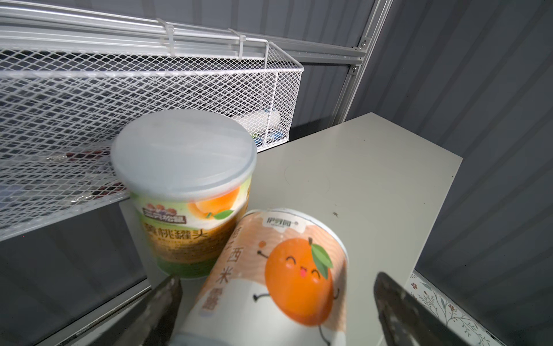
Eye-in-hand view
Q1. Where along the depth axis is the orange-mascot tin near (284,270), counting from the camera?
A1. about 0.081 meters

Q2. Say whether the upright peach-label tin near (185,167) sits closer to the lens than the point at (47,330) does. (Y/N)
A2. Y

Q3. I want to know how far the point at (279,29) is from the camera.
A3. about 0.346 meters

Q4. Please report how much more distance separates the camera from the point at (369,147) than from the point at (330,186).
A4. about 0.100 meters

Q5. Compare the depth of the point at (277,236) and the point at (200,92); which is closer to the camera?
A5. the point at (277,236)

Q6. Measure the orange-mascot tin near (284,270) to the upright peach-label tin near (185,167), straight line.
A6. about 0.064 meters

